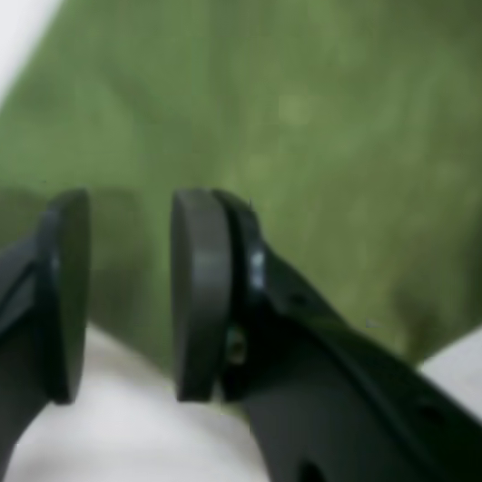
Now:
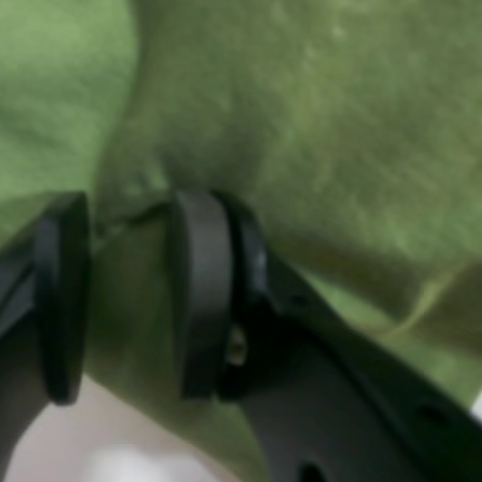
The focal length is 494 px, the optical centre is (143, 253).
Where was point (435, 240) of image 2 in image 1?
hidden
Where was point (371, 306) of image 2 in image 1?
hidden
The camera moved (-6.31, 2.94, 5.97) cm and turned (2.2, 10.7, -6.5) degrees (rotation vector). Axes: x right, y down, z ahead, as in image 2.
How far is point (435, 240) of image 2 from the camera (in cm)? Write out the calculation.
Match in image 1: hidden, so can't triangulate
Depth ≈ 11.9 cm
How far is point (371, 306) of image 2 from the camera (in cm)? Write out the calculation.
Match in image 1: hidden, so can't triangulate
Depth ≈ 13.0 cm
